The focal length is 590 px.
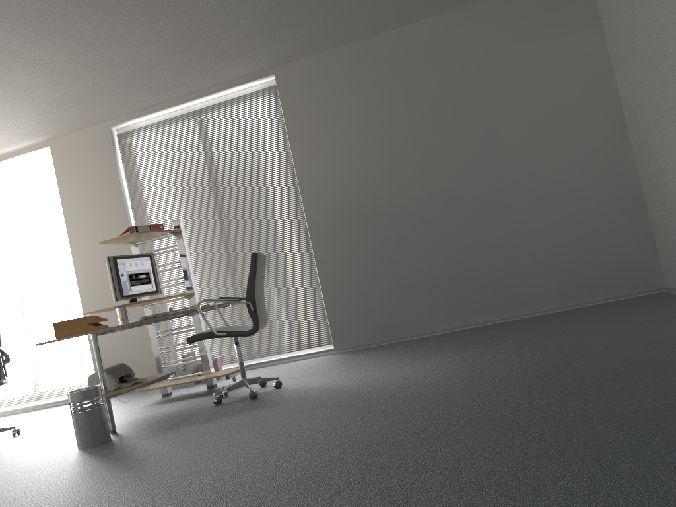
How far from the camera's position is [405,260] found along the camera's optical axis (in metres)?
5.72

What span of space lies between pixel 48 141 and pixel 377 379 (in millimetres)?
5014

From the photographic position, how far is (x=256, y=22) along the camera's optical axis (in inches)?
195

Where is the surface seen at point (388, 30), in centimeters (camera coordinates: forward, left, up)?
(573, -49, 218)

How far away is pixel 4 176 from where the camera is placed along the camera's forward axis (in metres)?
7.09

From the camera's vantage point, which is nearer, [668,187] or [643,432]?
[643,432]

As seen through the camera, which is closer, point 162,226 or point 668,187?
point 668,187

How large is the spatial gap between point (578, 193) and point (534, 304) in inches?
43.0

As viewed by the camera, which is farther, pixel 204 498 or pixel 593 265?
pixel 593 265

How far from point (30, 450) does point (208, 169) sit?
10.6 feet

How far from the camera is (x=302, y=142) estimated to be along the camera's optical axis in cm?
597

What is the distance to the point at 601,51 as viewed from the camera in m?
5.27

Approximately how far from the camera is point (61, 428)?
4.92 metres

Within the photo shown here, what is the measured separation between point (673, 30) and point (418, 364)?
108 inches

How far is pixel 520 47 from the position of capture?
5.44m

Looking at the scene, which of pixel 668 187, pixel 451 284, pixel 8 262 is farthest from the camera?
pixel 8 262

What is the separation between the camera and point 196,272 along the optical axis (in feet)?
20.8

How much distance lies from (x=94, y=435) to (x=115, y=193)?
3397 mm

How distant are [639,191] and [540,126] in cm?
103

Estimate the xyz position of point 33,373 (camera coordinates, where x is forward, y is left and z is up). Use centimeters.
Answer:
(699, 363, -143)

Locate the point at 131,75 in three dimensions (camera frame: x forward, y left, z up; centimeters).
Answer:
(546, 192, 166)

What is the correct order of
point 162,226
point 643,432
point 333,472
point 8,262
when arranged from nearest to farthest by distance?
point 643,432
point 333,472
point 162,226
point 8,262

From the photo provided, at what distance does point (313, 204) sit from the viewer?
19.5 feet
